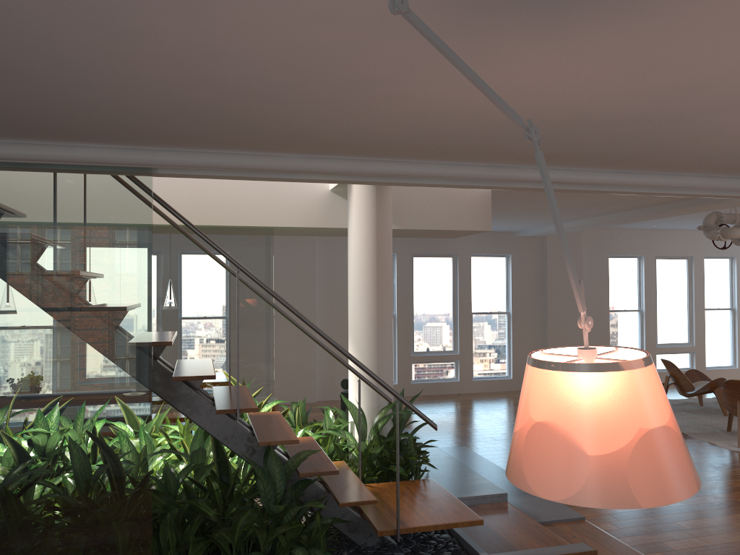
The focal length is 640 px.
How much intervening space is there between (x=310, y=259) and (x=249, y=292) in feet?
15.3

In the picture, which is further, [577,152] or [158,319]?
[158,319]

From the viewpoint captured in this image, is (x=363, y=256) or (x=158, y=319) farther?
(x=158, y=319)

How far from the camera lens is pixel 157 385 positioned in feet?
10.6

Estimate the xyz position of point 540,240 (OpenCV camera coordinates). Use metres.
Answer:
(2.97, -0.65, 11.13)

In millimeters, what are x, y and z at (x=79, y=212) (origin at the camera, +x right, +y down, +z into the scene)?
(-1210, -270, 2673)

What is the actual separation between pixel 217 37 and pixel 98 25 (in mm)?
259

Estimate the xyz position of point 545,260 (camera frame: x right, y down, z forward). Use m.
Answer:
(3.04, -0.29, 11.06)

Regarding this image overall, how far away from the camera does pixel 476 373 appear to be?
10.9 meters

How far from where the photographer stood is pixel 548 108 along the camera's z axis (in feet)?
6.93

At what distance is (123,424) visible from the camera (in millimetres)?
2702

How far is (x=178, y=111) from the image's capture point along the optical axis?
6.96 feet

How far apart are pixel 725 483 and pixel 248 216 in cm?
479

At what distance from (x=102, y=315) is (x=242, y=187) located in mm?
2608

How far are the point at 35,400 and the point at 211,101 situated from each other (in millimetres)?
1495

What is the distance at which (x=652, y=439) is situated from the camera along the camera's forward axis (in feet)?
3.63

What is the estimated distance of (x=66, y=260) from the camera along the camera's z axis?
8.72 ft

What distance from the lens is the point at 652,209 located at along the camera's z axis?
755cm

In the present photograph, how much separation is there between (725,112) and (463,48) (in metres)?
1.14

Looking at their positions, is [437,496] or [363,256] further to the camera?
[363,256]

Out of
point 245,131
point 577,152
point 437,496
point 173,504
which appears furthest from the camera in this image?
point 437,496

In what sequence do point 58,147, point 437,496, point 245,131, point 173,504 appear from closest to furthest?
1. point 245,131
2. point 58,147
3. point 173,504
4. point 437,496

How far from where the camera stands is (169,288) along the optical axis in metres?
5.12
